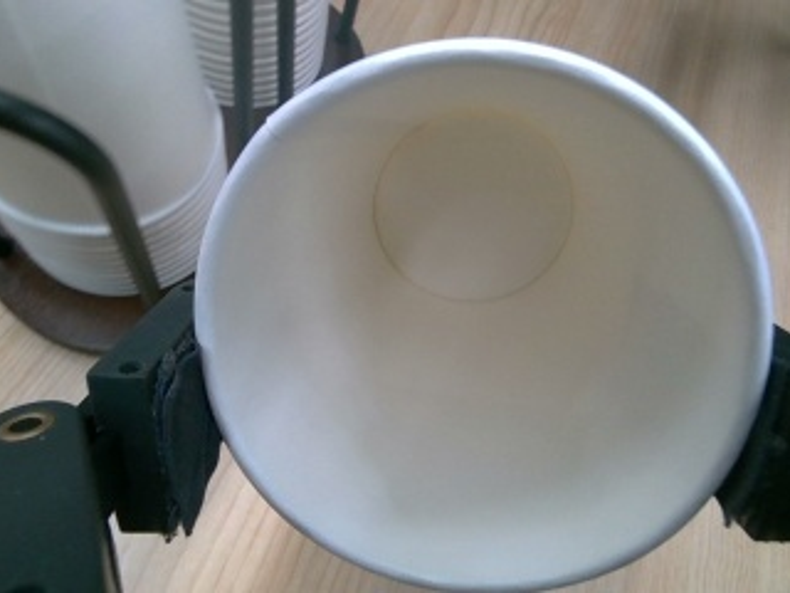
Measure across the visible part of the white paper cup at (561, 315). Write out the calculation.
True size ≈ 7.6 cm
Edges: (196, 315), (771, 315)
Size in the image = 771 - 196 = 575 px
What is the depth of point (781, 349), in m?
0.071
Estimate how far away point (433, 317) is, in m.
0.119
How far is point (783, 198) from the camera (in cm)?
30.6
